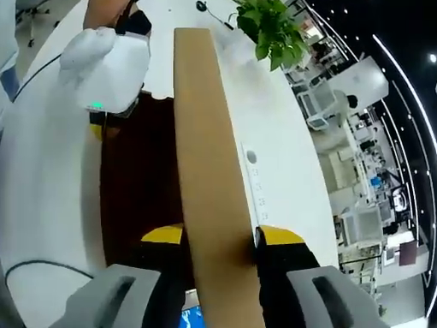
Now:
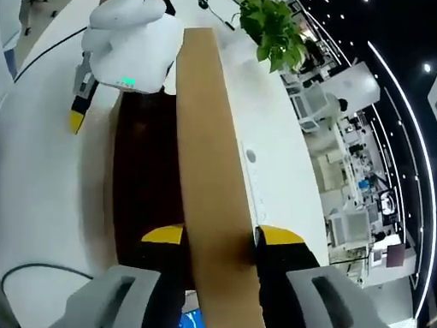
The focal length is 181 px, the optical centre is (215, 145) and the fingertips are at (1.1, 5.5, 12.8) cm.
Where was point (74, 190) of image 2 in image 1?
[77, 192]
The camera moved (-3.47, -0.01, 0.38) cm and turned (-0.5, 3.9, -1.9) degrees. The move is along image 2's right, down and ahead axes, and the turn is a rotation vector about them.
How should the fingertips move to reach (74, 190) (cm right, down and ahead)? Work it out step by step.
In image 1: (77, 192)
Lens distortion: too large to triangulate
Estimated depth: about 19.3 cm
Right of the camera: about -20.0 cm
Down from the camera: about 6.3 cm
From the fingertips = (right, down, depth) - fingertips = (-20.0, 6.3, 19.3) - (1.1, 5.5, 12.8) = (-21.1, 0.8, 6.5) cm
If I closed now, would that point be between the fingertips? no
